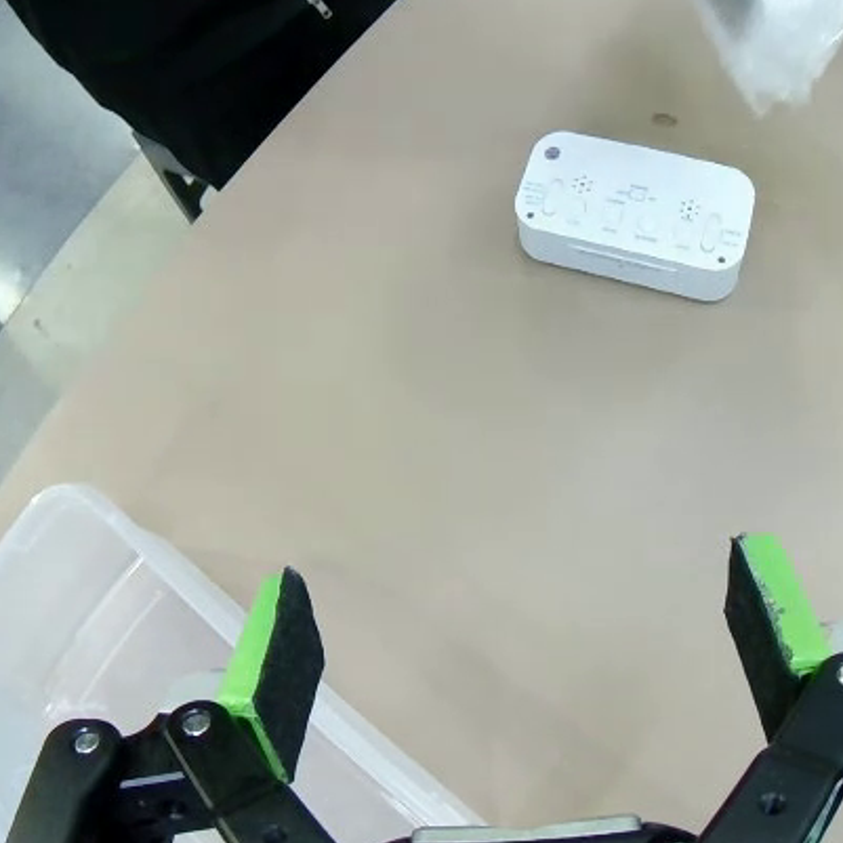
[request] How long is the bare clock located at (633, 215) in reality?
[reply] Around 13.6 cm.
[request] Wider than 5 cm? I mean the bare clock located at (633, 215). (Y/N)
[reply] Y.
